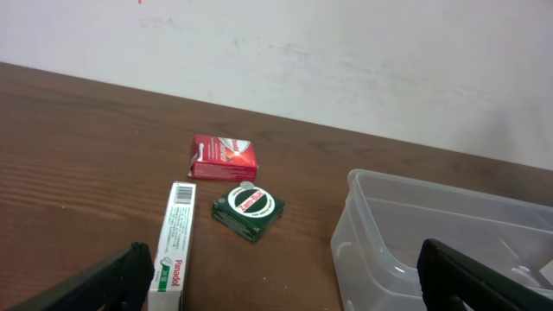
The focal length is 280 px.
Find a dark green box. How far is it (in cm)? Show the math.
Pixel: (248, 210)
Opposite edges: (234, 230), (261, 189)
Apparent size = sqrt((261 - 234)**2 + (230 - 189)**2) = 49 px
Physical size ~ 6.1 cm
Depth = focal length * physical size / apparent size = 280 * 6.1 / 49 = 34.9 cm
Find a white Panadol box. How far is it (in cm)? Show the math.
Pixel: (174, 245)
Opposite edges: (158, 244), (189, 250)
Apparent size = sqrt((189 - 158)**2 + (250 - 244)**2) = 32 px
Physical size ~ 2.6 cm
Depth = focal length * physical size / apparent size = 280 * 2.6 / 32 = 22.8 cm
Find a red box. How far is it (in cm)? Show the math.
Pixel: (223, 155)
Opposite edges: (192, 155), (256, 162)
Apparent size = sqrt((256 - 192)**2 + (162 - 155)**2) = 64 px
Physical size ~ 8.8 cm
Depth = focal length * physical size / apparent size = 280 * 8.8 / 64 = 38.5 cm
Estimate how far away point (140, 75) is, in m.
0.56
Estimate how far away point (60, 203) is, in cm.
29.6
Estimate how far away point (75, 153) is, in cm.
36.7
